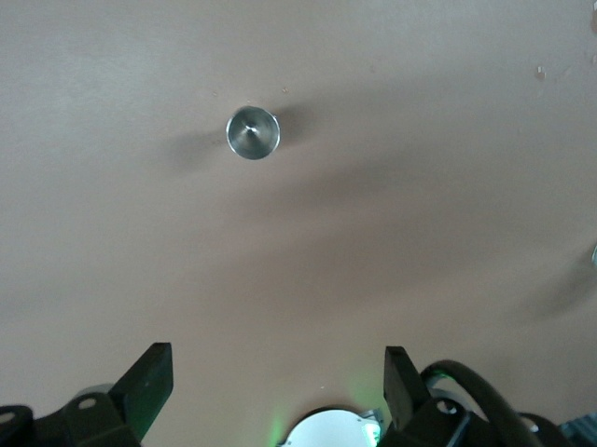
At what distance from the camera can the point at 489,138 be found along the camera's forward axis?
50.0 cm

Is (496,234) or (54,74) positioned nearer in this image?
(54,74)

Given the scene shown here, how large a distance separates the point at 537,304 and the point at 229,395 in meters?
0.549

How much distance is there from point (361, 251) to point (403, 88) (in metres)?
0.227

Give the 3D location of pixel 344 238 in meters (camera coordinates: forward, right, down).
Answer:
(0.512, 0.061, 0.016)

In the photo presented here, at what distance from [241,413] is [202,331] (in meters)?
0.175

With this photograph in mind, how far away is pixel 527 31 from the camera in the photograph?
0.457 meters

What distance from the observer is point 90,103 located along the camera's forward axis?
393 mm

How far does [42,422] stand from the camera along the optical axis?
0.341 ft

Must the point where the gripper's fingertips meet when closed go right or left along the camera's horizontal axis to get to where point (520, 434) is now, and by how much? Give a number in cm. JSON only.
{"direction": "right", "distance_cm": 6.6}

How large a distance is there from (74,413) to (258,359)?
1.576ft

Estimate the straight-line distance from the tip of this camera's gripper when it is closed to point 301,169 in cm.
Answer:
33.1

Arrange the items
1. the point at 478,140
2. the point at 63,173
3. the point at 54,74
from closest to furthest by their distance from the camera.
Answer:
1. the point at 54,74
2. the point at 63,173
3. the point at 478,140

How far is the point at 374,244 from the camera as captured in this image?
52.4 centimetres

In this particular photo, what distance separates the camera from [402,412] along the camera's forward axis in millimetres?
123

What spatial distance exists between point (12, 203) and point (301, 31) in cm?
38.7

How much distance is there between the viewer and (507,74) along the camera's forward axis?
0.473m

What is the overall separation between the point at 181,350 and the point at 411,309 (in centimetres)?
36.0

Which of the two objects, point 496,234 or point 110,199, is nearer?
point 110,199

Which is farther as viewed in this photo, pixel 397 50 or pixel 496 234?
pixel 496 234

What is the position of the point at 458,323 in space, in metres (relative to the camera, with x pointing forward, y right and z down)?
(0.609, 0.266, 0.163)

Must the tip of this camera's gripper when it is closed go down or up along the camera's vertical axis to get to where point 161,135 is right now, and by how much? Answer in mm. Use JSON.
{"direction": "up", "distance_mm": 169}

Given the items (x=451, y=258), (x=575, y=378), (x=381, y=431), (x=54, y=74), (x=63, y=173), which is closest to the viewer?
(x=54, y=74)

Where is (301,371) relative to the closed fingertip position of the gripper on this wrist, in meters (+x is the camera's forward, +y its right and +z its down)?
(0.416, 0.011, 0.169)

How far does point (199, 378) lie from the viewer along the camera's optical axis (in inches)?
21.57

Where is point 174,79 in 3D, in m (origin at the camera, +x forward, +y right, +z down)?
(0.401, -0.141, -0.165)

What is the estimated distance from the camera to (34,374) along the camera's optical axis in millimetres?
494
